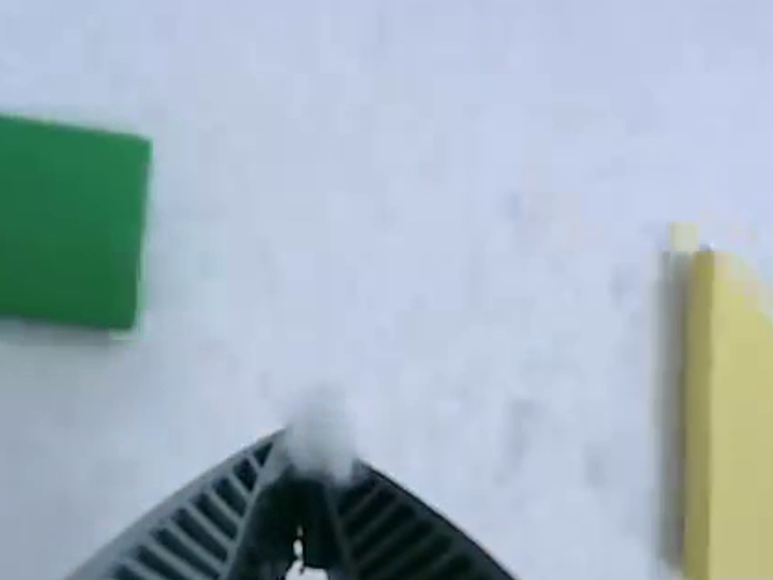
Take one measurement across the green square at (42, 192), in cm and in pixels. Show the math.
True size ~ 3.6 cm
Edge pixels: (27, 320), (52, 120)
Apparent size = sqrt((52 - 27)**2 + (320 - 120)**2) = 202 px
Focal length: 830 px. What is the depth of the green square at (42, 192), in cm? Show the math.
Distance = focal length * true size / apparent size = 830 * 3.6 / 202 = 14.8 cm
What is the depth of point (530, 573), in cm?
16.9
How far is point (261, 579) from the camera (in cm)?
10.4
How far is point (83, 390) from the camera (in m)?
0.16
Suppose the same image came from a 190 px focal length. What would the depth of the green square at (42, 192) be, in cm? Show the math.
Distance = focal length * true size / apparent size = 190 * 3.6 / 202 = 3.4 cm
